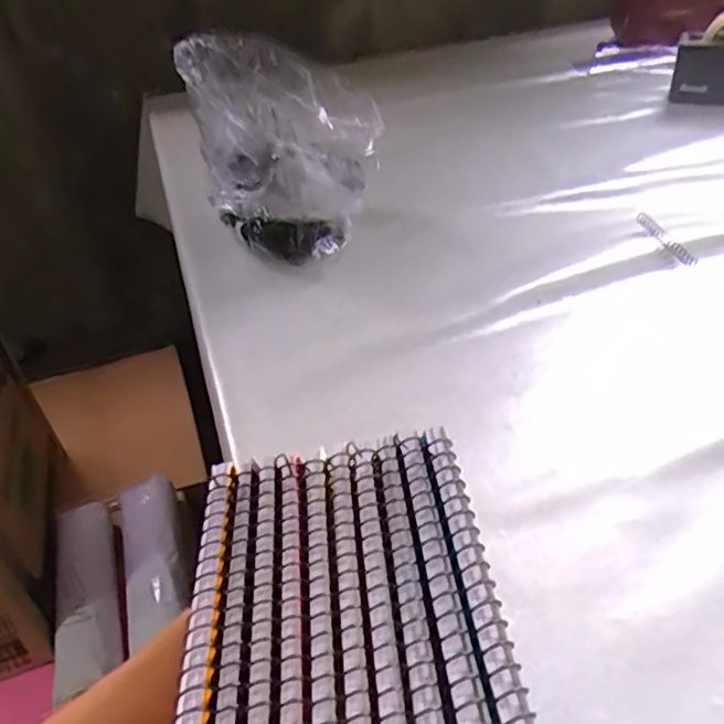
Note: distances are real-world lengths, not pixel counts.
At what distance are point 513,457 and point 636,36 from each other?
1.138 m

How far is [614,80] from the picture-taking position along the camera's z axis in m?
1.240

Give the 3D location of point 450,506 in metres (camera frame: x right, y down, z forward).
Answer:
(0.029, 0.047, 0.221)

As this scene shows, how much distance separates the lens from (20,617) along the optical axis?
76.7cm

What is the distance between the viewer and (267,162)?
740 mm

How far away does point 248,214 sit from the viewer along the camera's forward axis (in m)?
0.744

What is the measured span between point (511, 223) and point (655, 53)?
704 mm

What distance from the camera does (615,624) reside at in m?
0.398

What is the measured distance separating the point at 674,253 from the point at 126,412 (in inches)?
33.54

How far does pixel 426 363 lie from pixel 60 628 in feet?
1.792

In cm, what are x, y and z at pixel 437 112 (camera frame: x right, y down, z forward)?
(13.9, -46.0, 124.0)

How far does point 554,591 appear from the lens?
412mm

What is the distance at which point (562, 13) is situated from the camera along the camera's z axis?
160.6 centimetres

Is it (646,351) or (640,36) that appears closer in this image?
(646,351)

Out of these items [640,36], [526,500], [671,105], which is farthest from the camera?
[640,36]

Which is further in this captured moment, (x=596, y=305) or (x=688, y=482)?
(x=596, y=305)

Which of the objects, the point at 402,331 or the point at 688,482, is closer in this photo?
the point at 688,482

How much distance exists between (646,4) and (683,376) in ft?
3.301

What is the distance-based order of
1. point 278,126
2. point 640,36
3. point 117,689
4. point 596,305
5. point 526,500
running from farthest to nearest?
1. point 640,36
2. point 278,126
3. point 596,305
4. point 526,500
5. point 117,689

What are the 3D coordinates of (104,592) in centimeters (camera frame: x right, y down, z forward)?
(-31.9, 28.5, 83.6)

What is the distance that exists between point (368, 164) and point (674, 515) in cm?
49.6

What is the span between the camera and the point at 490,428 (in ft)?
1.734

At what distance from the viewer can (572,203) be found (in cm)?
79.1
